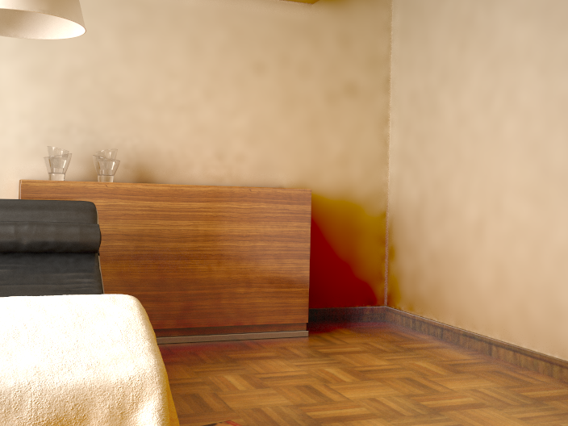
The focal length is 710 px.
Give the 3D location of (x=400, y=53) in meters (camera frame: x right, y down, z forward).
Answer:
(0.82, -1.11, 4.92)

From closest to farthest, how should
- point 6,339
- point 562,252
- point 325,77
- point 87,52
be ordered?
point 6,339 < point 562,252 < point 87,52 < point 325,77

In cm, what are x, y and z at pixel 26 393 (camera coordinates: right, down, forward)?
(-64, 45, 181)

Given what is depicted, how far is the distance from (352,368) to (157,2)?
8.24ft

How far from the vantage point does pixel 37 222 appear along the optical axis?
310 centimetres

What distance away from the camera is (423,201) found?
183 inches

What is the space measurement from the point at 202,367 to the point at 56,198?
1.20 metres

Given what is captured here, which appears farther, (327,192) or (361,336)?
(327,192)

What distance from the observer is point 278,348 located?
404 centimetres

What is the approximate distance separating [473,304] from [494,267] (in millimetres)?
300

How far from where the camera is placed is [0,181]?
411 cm

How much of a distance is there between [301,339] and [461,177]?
1358mm

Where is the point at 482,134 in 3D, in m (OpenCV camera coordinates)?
(1.14, -0.45, 4.08)

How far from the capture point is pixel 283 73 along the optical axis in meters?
4.74

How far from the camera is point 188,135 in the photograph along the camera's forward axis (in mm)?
4514

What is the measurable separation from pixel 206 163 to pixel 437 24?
5.68 feet

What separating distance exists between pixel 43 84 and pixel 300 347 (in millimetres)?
2150

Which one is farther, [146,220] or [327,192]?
[327,192]

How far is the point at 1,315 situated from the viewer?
2.07 metres

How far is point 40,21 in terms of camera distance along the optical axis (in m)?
2.61

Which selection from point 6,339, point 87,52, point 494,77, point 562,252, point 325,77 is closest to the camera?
point 6,339

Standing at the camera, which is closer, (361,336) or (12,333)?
(12,333)

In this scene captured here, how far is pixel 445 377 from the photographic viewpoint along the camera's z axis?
3485mm
